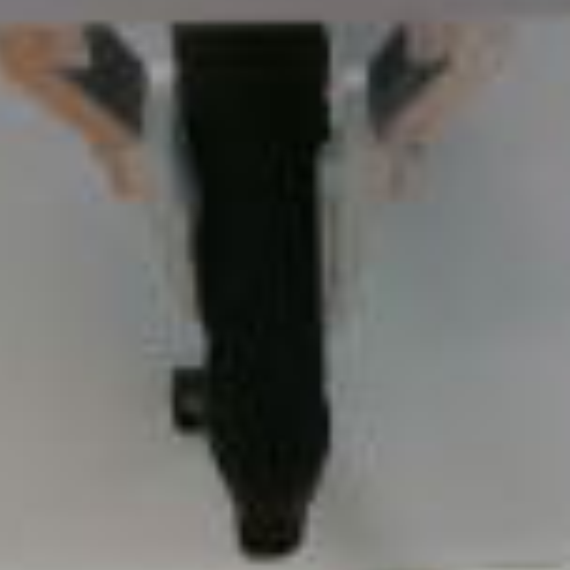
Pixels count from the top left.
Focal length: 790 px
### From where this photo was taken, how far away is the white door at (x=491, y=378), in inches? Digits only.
13.2

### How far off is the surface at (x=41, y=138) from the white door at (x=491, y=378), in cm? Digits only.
20.7

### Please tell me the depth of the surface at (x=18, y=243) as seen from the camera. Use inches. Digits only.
12.2

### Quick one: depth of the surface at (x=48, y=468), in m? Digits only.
0.323

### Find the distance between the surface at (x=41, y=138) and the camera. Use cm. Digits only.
30.5

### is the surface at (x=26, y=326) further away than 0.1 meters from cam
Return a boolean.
True

